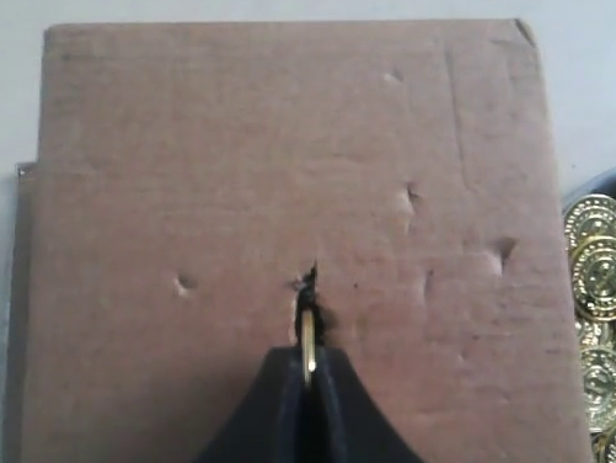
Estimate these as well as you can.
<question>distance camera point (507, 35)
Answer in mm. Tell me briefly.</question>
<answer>Along the camera's viewing axis, point (507, 35) is 165 mm out.</answer>
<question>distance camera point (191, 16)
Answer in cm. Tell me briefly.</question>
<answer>The estimated depth of point (191, 16) from the camera is 28.0 cm.</answer>
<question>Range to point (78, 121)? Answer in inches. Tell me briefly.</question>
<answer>Point (78, 121) is at a depth of 6.1 in.</answer>
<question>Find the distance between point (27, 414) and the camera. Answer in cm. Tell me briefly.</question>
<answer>In camera coordinates, point (27, 414) has a depth of 14.1 cm.</answer>
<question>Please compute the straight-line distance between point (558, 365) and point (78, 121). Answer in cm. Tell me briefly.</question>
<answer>The distance of point (558, 365) from point (78, 121) is about 13.4 cm.</answer>
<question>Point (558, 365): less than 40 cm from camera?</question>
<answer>Yep</answer>
